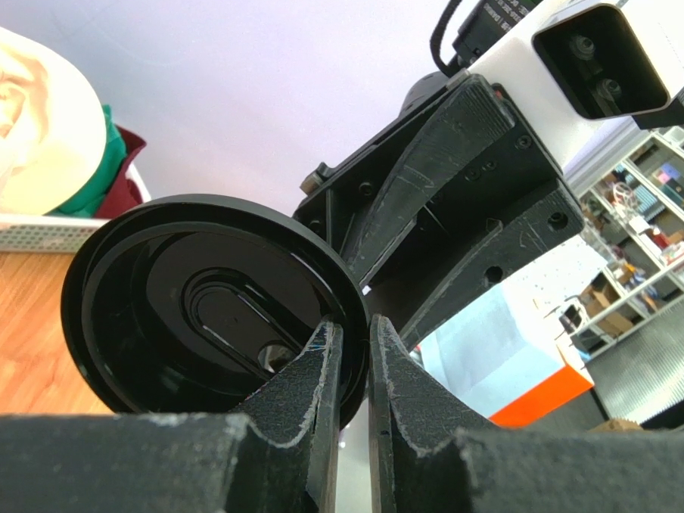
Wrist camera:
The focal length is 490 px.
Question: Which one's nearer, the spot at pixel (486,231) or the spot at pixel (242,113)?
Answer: the spot at pixel (486,231)

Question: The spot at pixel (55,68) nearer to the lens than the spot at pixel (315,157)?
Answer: yes

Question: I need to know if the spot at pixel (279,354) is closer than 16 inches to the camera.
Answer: yes

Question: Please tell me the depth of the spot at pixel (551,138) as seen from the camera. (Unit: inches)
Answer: 7.8 inches

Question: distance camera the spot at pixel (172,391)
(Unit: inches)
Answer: 6.8 inches

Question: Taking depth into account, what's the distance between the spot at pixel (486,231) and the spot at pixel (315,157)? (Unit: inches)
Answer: 28.4 inches

